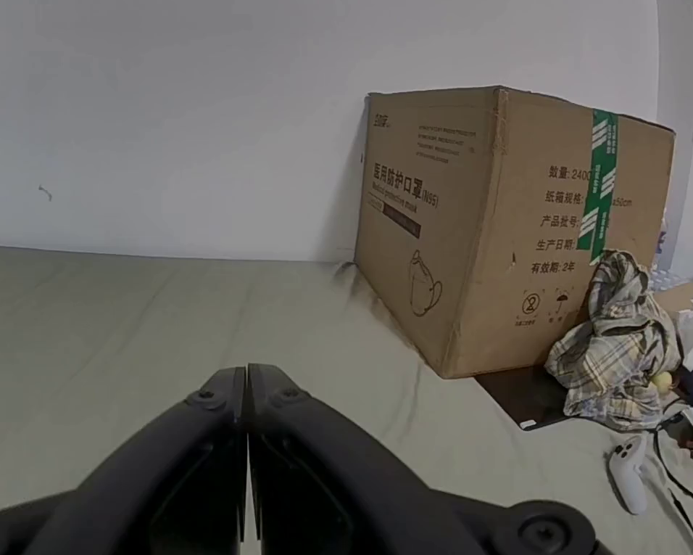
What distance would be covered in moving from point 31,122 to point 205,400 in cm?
120.4

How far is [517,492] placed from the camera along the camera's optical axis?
19.35 inches

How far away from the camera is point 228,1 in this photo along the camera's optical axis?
2.868ft

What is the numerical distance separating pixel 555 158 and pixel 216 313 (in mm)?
711

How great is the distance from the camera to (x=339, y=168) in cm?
114.5

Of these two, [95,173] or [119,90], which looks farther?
[95,173]

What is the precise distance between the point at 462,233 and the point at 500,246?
7.0 centimetres

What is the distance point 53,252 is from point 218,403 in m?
1.202

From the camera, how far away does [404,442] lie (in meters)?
0.575

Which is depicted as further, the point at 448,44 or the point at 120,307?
the point at 448,44

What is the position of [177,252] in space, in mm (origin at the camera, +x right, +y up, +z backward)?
(-482, 63, -1112)

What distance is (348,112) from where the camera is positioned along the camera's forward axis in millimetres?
1086

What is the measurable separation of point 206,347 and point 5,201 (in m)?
0.826

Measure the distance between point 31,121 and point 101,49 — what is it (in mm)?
293

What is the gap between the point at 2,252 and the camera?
89.4 cm

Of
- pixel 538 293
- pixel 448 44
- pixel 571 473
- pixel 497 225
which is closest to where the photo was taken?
pixel 571 473

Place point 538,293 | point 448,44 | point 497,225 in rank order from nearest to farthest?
point 497,225 → point 538,293 → point 448,44

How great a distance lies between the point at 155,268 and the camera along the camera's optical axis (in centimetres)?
99.9

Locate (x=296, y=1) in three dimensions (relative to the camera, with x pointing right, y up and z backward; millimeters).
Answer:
(-106, 728, -924)

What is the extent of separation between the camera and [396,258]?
0.955 metres

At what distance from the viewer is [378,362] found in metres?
0.765

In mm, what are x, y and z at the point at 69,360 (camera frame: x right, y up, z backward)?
(-449, -162, -581)

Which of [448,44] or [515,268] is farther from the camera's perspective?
[448,44]
